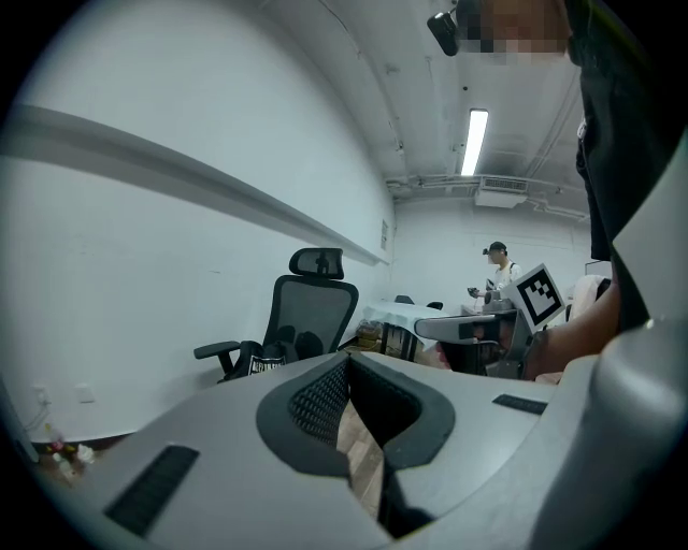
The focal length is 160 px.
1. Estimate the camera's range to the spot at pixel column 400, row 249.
3.50 meters, roughly.
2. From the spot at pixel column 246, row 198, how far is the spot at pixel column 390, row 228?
Approximately 2.92 meters.
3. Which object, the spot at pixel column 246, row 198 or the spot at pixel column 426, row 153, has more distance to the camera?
The farther one is the spot at pixel column 426, row 153.
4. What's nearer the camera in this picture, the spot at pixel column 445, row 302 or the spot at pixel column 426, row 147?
The spot at pixel column 426, row 147 is nearer the lens.
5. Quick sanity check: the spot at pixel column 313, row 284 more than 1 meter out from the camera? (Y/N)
N
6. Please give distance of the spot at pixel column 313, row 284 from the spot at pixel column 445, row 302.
I'd say 3.17 meters.
